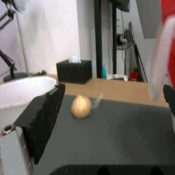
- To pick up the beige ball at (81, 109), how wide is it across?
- 73 mm
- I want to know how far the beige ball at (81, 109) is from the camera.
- 437 mm
